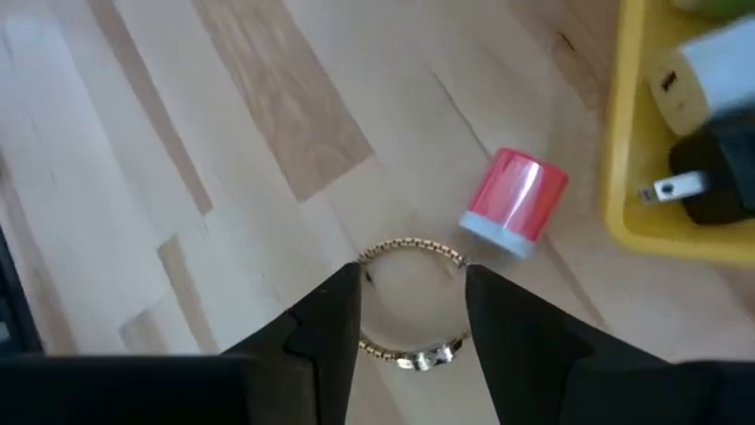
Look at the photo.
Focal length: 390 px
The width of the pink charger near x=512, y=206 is 27 millimeters.
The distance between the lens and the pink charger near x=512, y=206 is 138 millimeters.
